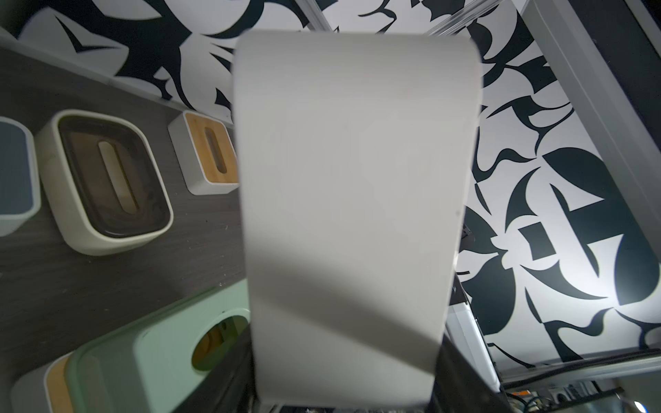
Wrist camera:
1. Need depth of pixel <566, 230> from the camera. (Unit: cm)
66.5
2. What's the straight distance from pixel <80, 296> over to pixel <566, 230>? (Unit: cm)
107.6
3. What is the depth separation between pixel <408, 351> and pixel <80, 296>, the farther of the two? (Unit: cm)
25.0
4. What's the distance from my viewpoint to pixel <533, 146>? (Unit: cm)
69.5
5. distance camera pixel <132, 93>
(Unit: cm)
51.1
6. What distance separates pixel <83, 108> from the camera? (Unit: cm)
41.3
